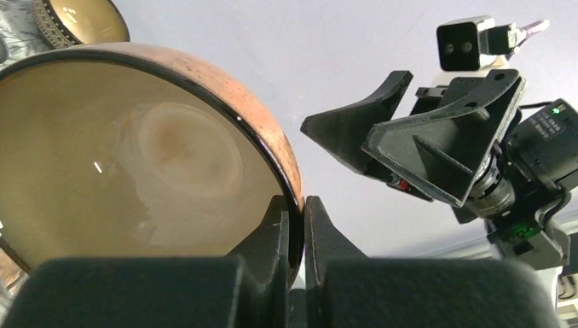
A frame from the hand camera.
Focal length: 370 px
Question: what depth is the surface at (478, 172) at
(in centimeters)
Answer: Approx. 23.3 centimeters

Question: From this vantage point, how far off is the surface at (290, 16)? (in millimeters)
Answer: Approx. 611 millimeters

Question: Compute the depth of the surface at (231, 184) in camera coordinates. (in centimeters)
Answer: Approx. 19.3 centimeters

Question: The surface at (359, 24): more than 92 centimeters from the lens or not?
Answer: No

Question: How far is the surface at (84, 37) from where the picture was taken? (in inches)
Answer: Approx. 17.8 inches

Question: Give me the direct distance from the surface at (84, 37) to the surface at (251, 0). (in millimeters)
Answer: Approx. 268 millimeters

